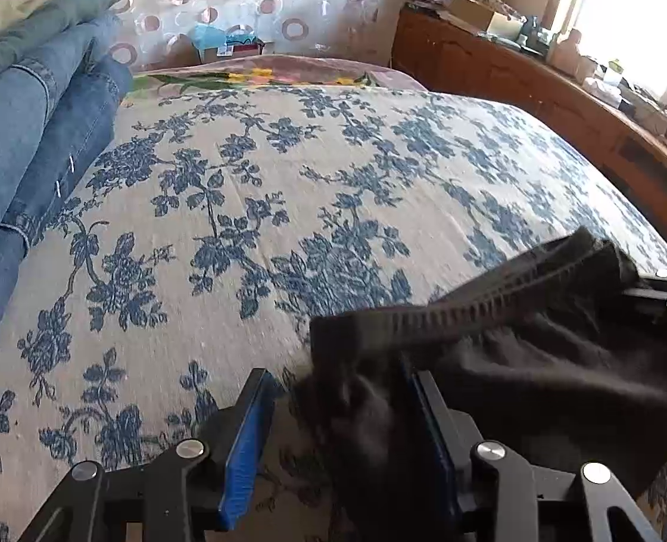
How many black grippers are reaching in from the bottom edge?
Two
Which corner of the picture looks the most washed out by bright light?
The top right corner
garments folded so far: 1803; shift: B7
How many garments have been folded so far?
1803 garments
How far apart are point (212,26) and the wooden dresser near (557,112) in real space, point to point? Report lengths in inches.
Just about 66.1 inches.
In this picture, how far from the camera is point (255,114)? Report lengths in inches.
That's 10.7 inches.
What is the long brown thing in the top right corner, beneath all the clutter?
A wooden cabinet or dresser
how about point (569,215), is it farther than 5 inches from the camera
yes
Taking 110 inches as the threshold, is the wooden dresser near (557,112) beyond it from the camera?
no
